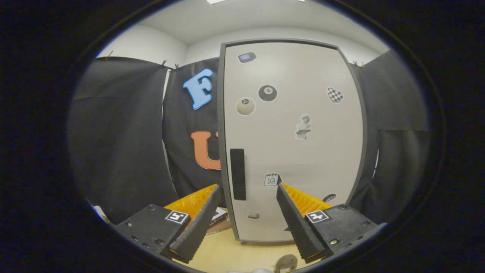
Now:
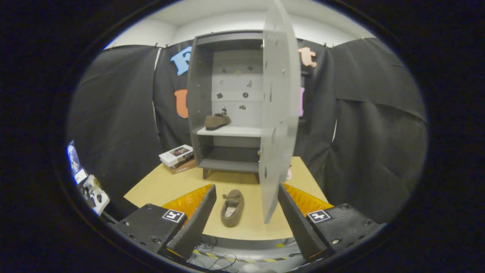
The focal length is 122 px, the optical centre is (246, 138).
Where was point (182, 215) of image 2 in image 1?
on the gripper
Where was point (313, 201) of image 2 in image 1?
on the gripper
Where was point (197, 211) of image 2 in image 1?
on the gripper
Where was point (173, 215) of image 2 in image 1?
on the gripper
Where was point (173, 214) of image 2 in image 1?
on the gripper
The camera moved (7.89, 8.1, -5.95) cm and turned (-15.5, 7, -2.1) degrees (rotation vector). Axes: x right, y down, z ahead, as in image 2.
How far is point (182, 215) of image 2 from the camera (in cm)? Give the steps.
Match in image 1: it moves with the camera, so can't triangulate
Depth ≈ 6.0 cm
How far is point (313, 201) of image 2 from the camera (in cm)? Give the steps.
Match in image 1: it moves with the camera, so can't triangulate
Depth ≈ 8.4 cm
